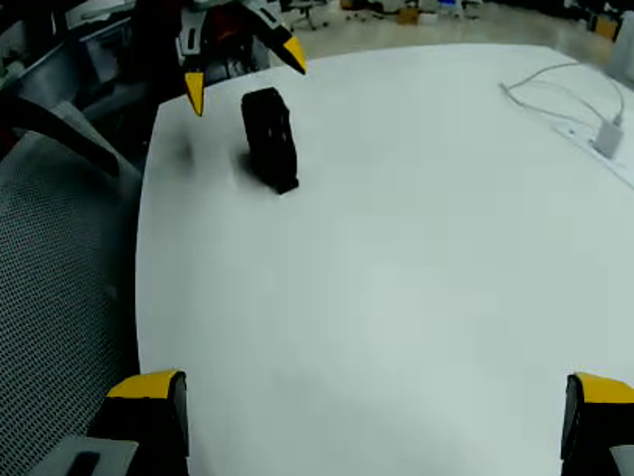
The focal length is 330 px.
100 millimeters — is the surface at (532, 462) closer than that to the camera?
no
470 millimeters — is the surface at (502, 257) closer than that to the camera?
yes
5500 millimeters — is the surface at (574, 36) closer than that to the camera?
yes
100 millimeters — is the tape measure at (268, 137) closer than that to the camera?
no
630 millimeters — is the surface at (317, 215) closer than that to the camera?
yes
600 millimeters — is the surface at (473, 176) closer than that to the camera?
yes
